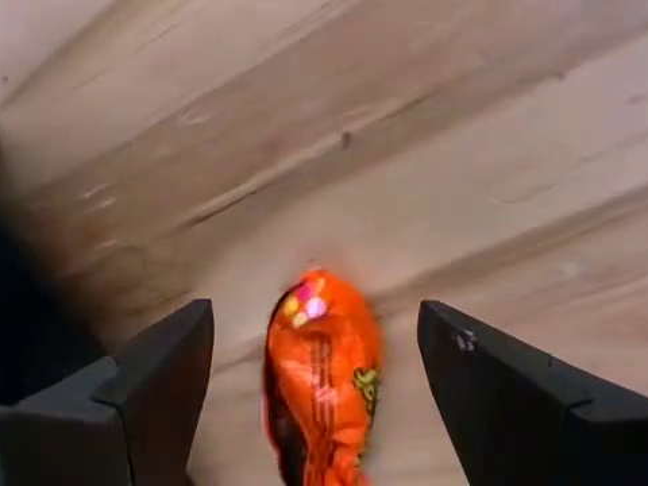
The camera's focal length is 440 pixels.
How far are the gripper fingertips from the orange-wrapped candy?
~0.3 inches.
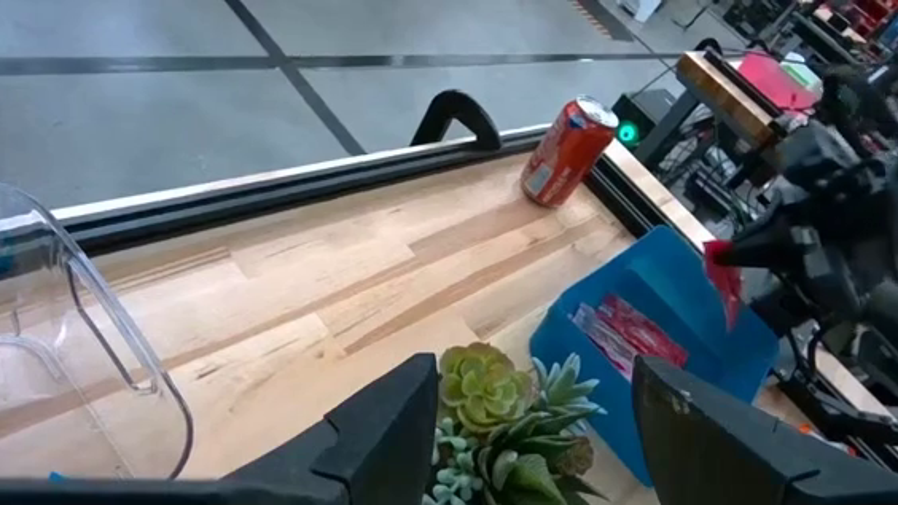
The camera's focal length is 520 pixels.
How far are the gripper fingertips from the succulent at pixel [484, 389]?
~8.5 inches.
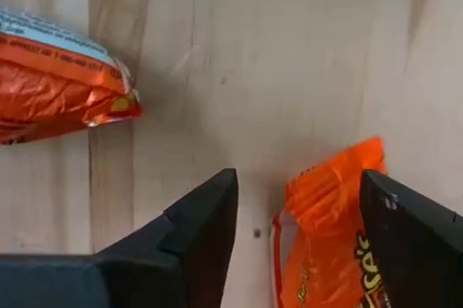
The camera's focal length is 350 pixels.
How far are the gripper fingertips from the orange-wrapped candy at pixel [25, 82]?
~3.0 inches.
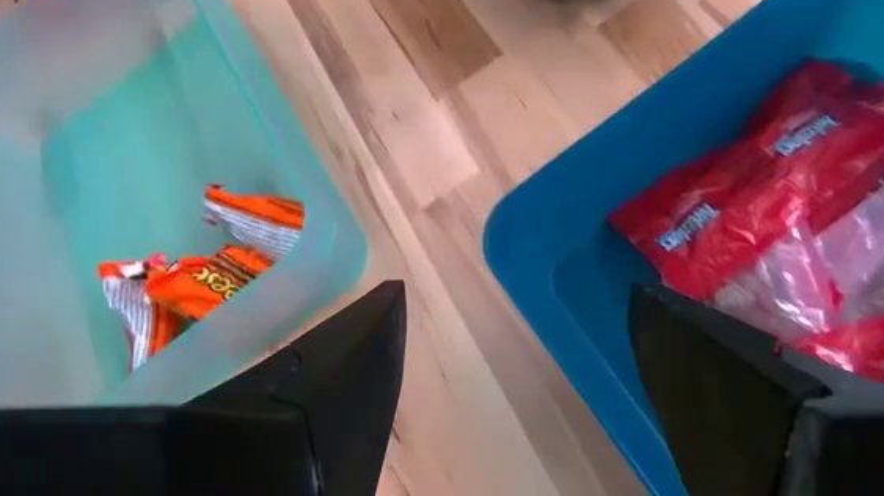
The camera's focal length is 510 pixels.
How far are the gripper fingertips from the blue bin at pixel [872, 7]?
~7.3 inches.
